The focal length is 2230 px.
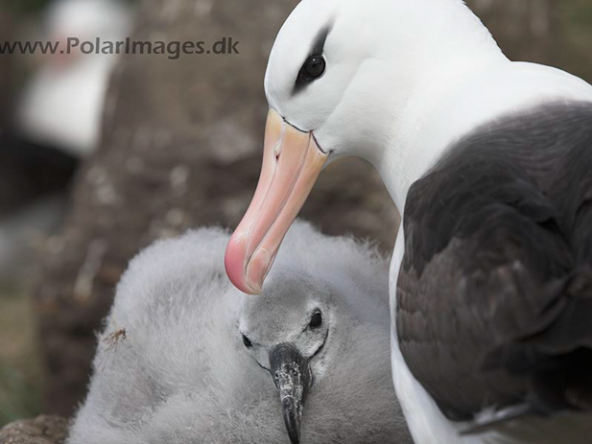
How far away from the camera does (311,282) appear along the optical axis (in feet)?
20.3

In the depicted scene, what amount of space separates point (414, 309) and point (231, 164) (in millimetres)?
5097

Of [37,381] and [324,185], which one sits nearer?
[324,185]

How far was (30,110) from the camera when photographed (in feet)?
69.0

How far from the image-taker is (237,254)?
5.78 m

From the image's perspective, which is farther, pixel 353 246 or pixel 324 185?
pixel 324 185

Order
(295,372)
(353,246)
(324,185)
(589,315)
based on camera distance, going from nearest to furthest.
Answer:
(589,315), (295,372), (353,246), (324,185)

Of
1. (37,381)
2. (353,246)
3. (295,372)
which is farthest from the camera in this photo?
(37,381)

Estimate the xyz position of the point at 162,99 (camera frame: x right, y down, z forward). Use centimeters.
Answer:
(-63, -58, 1056)

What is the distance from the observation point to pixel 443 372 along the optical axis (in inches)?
185

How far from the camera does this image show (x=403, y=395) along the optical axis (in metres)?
5.25

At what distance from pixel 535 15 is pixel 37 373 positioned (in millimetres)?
3283

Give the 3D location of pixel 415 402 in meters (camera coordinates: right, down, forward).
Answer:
(0.28, 0.42, 5.15)

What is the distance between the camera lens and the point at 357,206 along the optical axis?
9812mm

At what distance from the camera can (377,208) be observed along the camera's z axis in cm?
978

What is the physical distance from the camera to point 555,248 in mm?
4511

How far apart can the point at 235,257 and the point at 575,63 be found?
310 inches

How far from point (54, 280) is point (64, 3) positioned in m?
12.0

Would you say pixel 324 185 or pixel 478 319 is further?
pixel 324 185

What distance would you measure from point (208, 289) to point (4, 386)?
387 centimetres

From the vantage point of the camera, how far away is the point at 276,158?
6172 millimetres

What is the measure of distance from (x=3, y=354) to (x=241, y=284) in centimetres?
722

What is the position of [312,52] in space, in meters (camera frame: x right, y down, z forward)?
(0.04, -0.45, 5.88)
